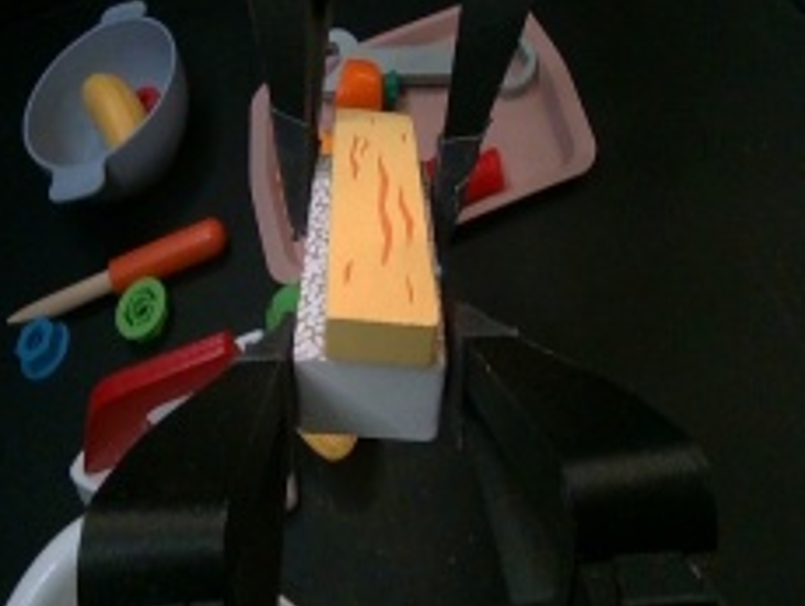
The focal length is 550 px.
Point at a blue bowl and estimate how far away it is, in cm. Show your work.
Location: (54, 117)
Opposite edges: (55, 60), (164, 169)
Size in the image = sqrt((164 - 55)^2 + (169 - 60)^2) = 154 px
Real size ≈ 12.9 cm
Distance = focal length * real size / size in the image = 550 * 12.9 / 154 = 46.1 cm
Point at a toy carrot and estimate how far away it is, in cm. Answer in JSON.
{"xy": [127, 271], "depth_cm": 38.3}
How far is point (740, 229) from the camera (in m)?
0.329
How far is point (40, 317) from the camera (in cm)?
39.2
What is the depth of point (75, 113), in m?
0.462
